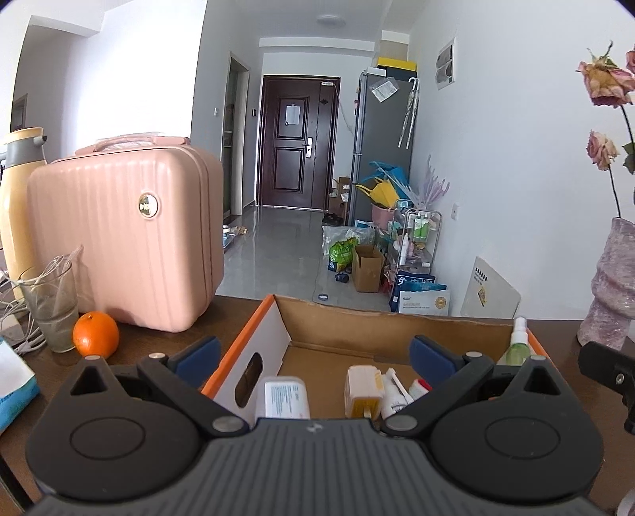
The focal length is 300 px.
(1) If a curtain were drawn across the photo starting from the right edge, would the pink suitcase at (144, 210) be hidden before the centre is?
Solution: No.
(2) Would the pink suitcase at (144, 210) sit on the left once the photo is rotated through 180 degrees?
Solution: No.
